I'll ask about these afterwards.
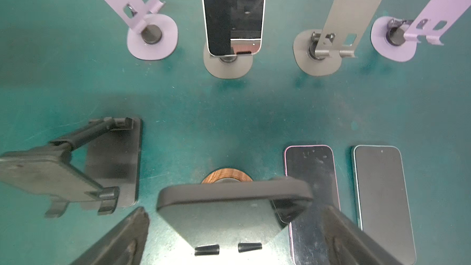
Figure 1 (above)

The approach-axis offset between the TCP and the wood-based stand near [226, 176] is 12 cm.
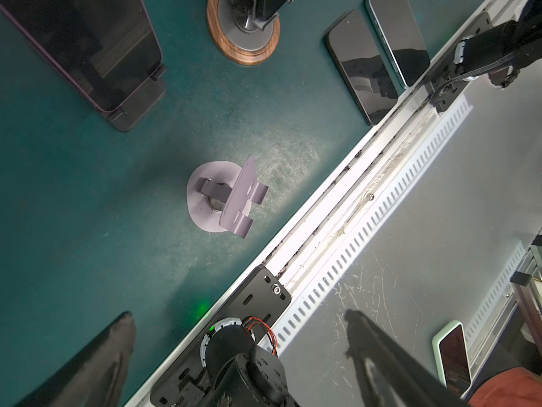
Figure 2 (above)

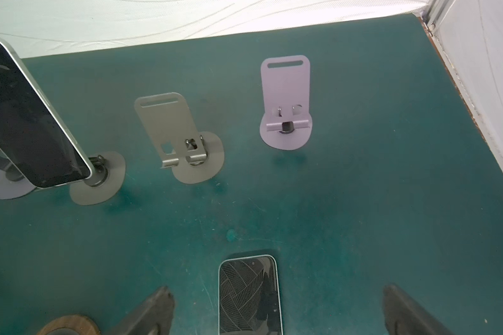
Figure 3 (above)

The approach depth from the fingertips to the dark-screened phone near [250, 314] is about 9 cm.
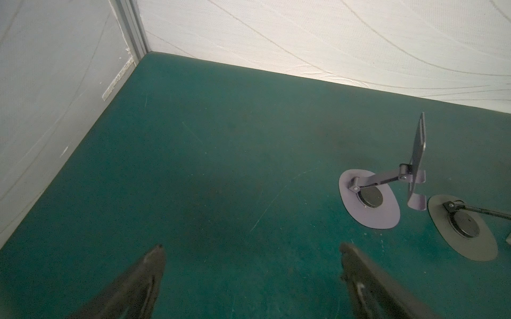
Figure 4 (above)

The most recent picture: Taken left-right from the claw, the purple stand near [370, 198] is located 16 cm to the right.
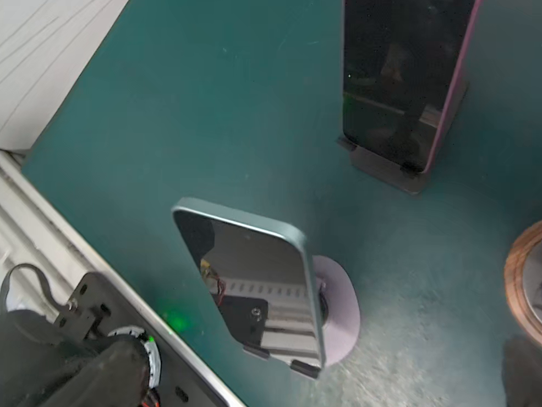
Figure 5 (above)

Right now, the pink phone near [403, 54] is 16 cm from the gripper tips.
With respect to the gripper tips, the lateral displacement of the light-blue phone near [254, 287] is 3 cm to the left.
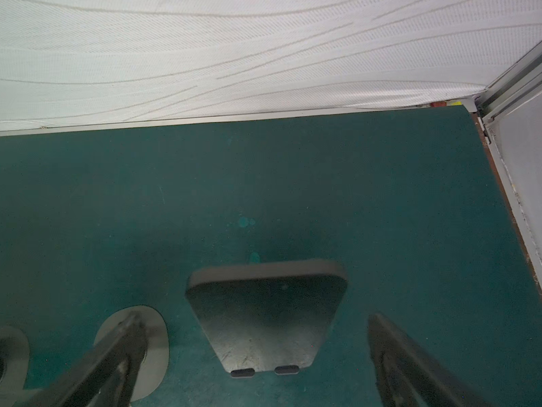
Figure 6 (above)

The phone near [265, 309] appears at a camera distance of 11 cm.
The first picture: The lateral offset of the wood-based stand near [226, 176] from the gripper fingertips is 1 cm to the left.
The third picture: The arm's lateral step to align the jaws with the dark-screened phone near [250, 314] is 3 cm to the left.
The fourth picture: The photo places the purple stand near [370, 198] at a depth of 25 cm.
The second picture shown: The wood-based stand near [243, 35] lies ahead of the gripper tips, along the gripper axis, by 26 cm.
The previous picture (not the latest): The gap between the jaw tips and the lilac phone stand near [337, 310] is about 23 cm.
